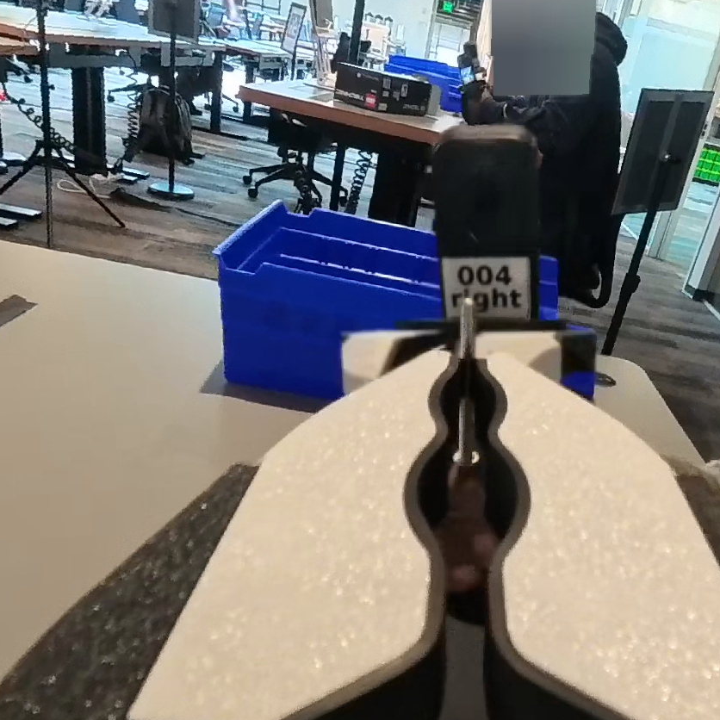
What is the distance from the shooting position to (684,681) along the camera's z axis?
61 millimetres

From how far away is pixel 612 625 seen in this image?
68mm

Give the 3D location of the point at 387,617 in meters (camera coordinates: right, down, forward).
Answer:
(0.003, 0.028, 0.073)

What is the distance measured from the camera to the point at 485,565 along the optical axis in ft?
0.844

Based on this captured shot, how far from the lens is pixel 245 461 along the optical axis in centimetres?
46.2

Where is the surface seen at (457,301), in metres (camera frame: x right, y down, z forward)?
(0.048, -0.025, 0.317)

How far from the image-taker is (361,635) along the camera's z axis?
71mm

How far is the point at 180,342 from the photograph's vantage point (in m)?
0.619

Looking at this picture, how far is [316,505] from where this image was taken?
0.089 m

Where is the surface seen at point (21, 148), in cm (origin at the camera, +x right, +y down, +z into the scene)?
(-185.5, -116.3, 445.2)

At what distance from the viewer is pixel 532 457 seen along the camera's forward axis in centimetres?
9.4

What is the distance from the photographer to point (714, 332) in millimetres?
3534
